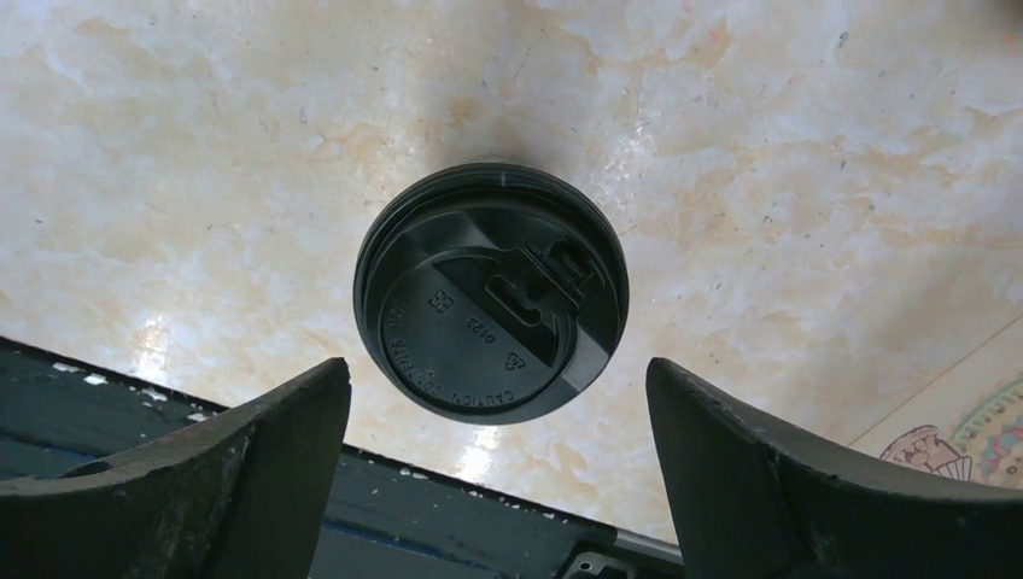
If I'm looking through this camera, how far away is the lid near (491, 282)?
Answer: About 15.5cm.
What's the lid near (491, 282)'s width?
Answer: About 8.5cm.
